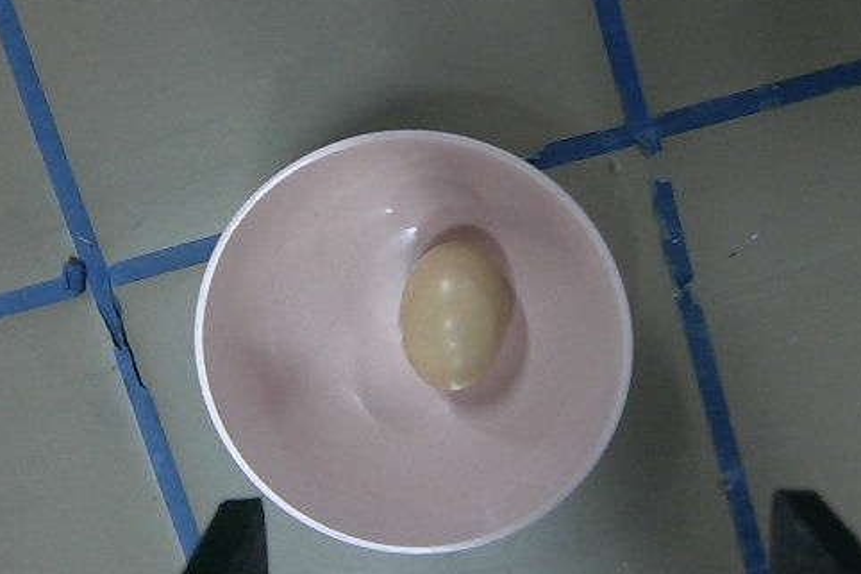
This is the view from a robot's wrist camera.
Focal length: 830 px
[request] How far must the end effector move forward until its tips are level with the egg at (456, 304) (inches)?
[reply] It's 6.0 inches.
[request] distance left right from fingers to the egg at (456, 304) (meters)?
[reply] From here, 0.010 meters left.
